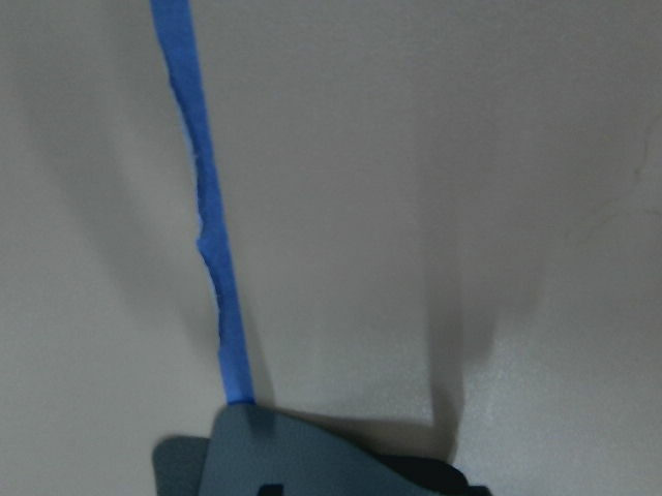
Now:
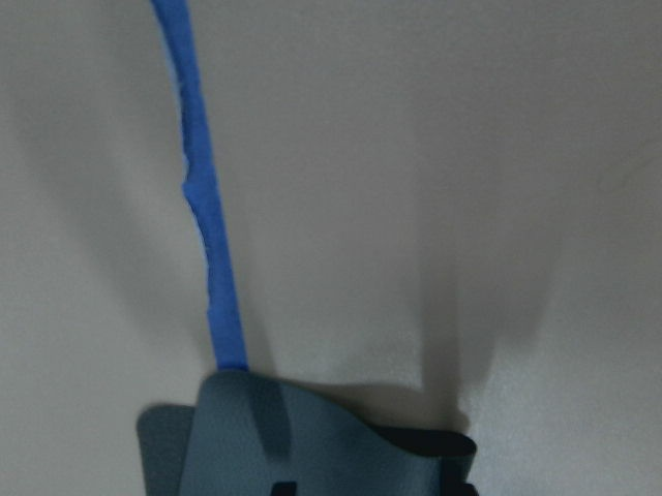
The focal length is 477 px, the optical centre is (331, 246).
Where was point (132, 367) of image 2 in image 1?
[150, 402]
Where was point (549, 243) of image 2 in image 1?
[525, 288]
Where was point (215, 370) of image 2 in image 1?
[225, 404]
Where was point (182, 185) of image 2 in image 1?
[197, 241]
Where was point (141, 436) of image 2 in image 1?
[156, 466]
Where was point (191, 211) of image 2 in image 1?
[205, 263]
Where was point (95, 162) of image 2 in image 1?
[120, 222]
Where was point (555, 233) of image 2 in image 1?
[530, 279]
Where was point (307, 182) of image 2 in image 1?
[307, 237]
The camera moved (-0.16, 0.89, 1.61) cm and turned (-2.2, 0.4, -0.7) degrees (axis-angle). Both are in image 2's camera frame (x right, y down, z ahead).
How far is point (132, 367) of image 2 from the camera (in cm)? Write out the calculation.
In image 1: (150, 402)
Lens distortion: small
Corrected for the turn = (150, 402) rotated by (2.2, -0.4, 0.7) degrees = (147, 380)
Disparity in x = 147 − 132 = 15 px
Pixels from centre = 147 − 331 = -184 px
Depth = (focal length × move right − pixels from centre × move ahead) ÷ disparity = (477 × (-0.16) − (-184) × 1.61) ÷ 15 = (-76.32 − (-296.24)) ÷ 15 = 219.92 ÷ 15 = 14.7 cm
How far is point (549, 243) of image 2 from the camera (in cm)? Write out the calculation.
In image 1: (525, 288)
Lens distortion: small
Corrected for the turn = (525, 288) rotated by (2.2, -0.4, 0.7) degrees = (520, 272)
Disparity in x = 520 − 549 = -29 px
Pixels from centre = 520 − 331 = 189 px
Depth = (focal length × move right − pixels from centre × move ahead) ÷ disparity = (477 × (-0.16) − 189 × 1.61) ÷ (-29) = (-76.32 − 304.29) ÷ (-29) = -380.61 ÷ (-29) = 13.1 cm
